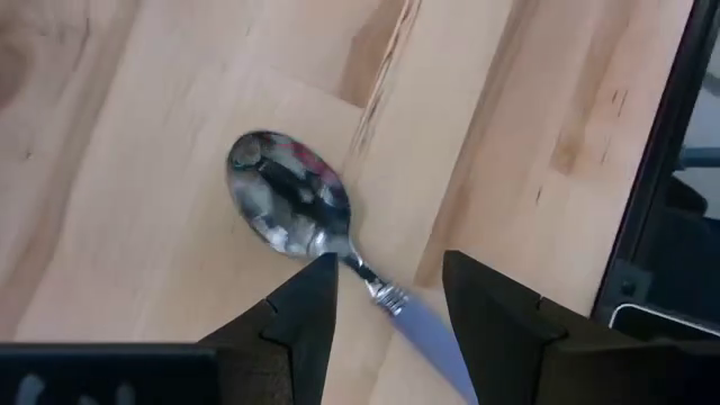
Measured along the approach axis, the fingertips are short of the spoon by 1.2 centimetres.
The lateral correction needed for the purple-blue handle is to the right.
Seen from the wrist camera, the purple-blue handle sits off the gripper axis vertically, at 3.0 centimetres down.
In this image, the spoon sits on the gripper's left.
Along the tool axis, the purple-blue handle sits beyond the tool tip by 1.5 centimetres.
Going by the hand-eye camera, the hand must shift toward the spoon up.
